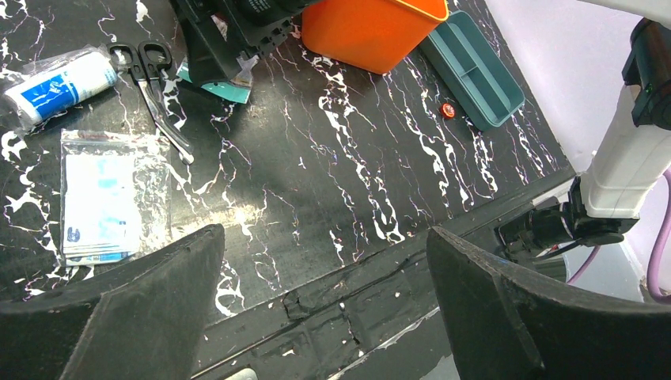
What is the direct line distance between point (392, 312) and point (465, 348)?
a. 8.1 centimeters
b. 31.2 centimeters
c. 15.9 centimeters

b.

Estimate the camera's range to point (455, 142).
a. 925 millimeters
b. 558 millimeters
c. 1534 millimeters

b.

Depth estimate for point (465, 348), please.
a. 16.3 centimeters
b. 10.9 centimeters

b.

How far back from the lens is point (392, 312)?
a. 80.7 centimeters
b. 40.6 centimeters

b.

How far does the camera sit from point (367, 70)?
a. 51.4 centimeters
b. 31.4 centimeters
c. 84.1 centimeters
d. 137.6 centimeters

a.

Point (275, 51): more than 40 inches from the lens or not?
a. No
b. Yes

a.

